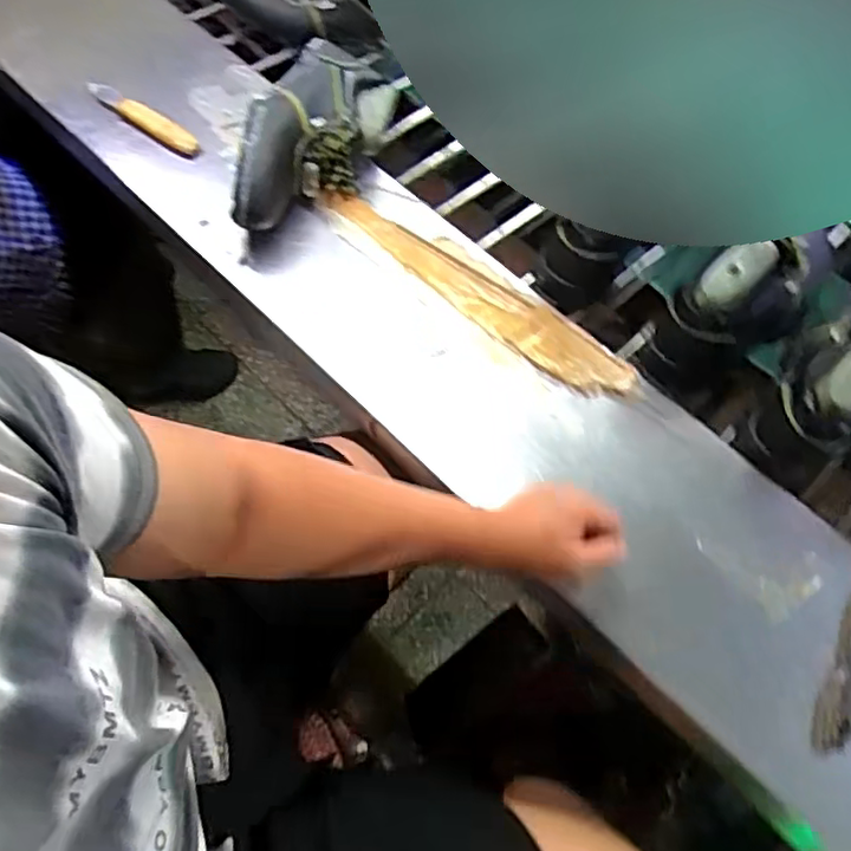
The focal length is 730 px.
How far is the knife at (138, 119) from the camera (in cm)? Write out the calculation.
Edge pixels: (87, 84), (200, 152)
Real size parallel to the image plane ≈ 15.5 cm
Apparent size = √((200 − 87)² + (152 − 84)²) = 132 px
Depth = focal length × real size / apparent size = 730 × 15.5 / 132 = 85.7 cm
